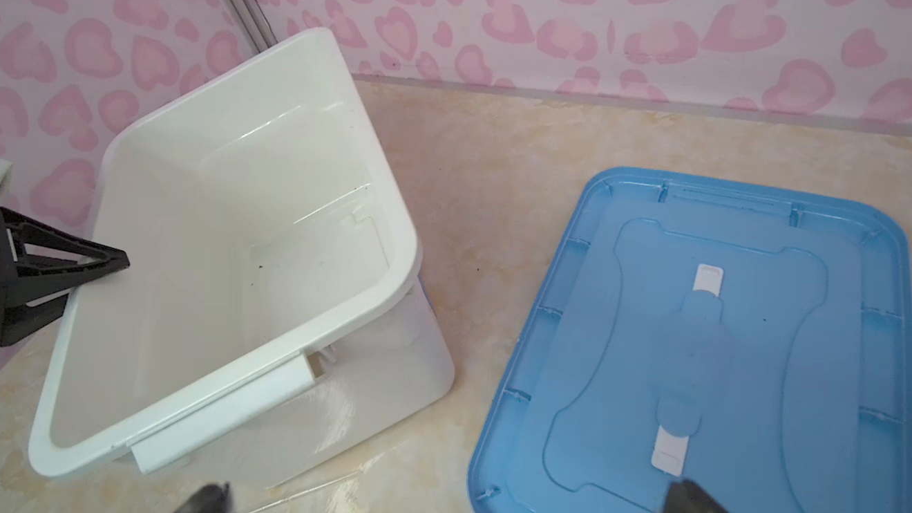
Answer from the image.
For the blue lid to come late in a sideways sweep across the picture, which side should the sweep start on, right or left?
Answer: left
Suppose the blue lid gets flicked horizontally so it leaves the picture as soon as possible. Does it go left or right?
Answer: right
